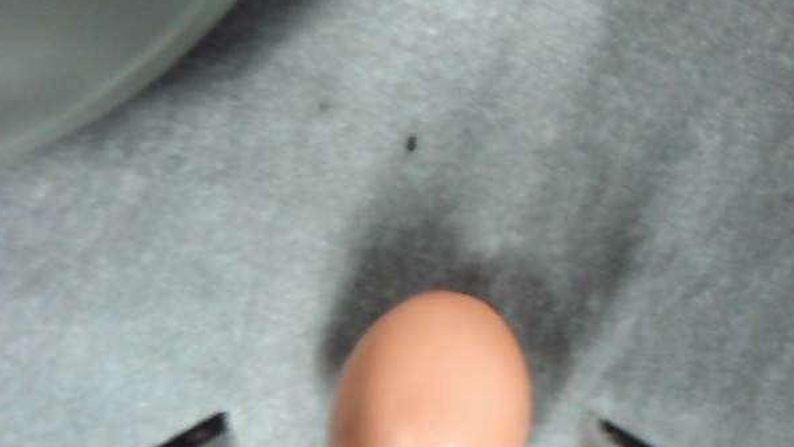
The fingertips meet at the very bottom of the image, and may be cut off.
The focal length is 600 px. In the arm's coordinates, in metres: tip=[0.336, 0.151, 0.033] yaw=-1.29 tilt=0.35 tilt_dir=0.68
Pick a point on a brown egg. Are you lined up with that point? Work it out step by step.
Brown egg: pixel (430, 412)
Going straight down, the gripper lands at: (407, 427)
Gap right in the picture ≈ 0.006 m
Gap up in the picture ≈ 0.006 m
Picture right, in the arm's axes = (cos(yaw), sin(yaw)) = (cos(-1.29), sin(-1.29)) = (0.277, -0.961)
Picture up, in the arm's axes = (-sin(yaw), cos(yaw)) = (0.961, 0.277)
Move = gap right × picture right + gap up × picture up = 0.006 × (0.277, -0.961) + 0.006 × (0.961, 0.277) = (0.007, -0.004) m
New position = tip + move = (0.336, 0.151) + (0.007, -0.004) = (0.343, 0.147) m
Distance to move = √(0.007² + (-0.004)²) = 0.008 m
Lined up (within 0.02 m)? 0.008 < 0.02, so yes
